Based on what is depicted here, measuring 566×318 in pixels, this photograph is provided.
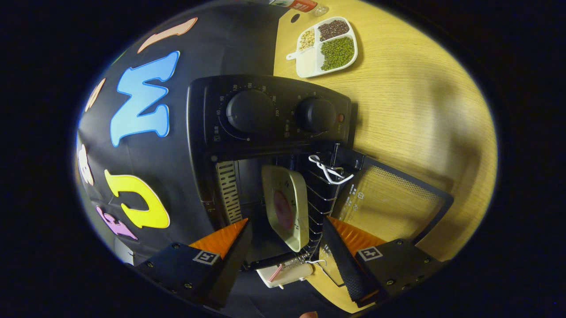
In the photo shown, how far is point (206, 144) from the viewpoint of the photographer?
97mm

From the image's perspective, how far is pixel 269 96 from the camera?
0.338ft

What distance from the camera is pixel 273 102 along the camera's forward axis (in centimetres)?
10.6

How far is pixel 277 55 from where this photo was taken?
297 millimetres

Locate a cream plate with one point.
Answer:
[285,205]

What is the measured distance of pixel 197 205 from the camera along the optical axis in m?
0.49

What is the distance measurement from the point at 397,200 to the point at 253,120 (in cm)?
14.3

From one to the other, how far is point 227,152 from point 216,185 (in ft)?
0.12

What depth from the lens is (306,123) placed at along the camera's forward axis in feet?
0.39

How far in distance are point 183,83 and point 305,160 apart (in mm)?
427

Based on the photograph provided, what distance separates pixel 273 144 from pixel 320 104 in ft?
0.19

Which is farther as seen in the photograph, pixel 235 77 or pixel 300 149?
pixel 300 149

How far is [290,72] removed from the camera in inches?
10.27

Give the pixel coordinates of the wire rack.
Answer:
(323, 190)

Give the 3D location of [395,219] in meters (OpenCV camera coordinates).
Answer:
(0.105, 0.061, 0.091)

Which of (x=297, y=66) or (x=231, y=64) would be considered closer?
(x=297, y=66)

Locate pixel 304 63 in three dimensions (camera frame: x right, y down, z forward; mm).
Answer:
(38, -206, 198)

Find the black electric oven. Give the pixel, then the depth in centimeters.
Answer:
(269, 115), 9.9 centimeters

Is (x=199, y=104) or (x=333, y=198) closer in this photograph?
(x=199, y=104)

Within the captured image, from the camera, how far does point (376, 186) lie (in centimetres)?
11.6
